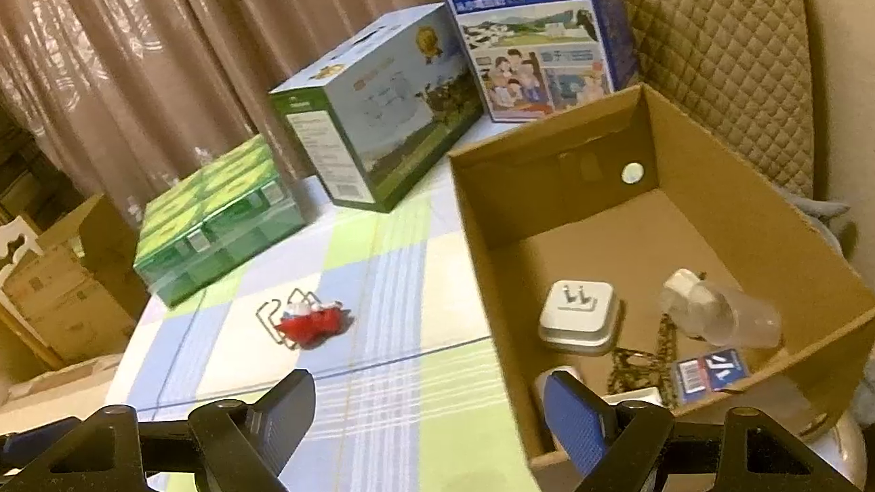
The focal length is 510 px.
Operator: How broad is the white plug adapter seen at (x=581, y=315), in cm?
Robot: 6.6 cm
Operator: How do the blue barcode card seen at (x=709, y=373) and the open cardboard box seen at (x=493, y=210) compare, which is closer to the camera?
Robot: The blue barcode card
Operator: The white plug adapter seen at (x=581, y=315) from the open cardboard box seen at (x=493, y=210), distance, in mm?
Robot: 162 mm
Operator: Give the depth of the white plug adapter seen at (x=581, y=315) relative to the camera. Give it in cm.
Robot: 40.5 cm
